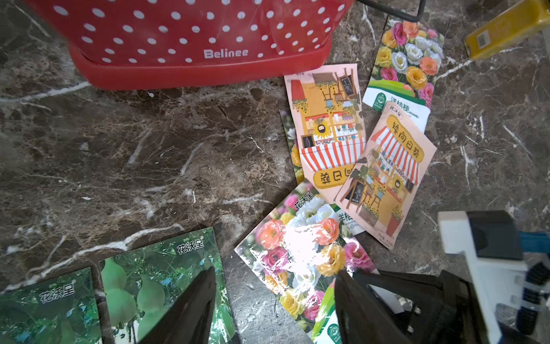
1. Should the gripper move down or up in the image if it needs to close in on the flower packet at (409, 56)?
up
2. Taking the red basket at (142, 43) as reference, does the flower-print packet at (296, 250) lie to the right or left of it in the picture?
right
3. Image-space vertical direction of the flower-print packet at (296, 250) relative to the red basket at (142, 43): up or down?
down
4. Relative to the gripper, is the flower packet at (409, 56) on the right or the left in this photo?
right
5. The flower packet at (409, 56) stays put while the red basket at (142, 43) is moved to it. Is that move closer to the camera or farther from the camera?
farther
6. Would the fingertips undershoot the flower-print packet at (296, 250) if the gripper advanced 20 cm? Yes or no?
No
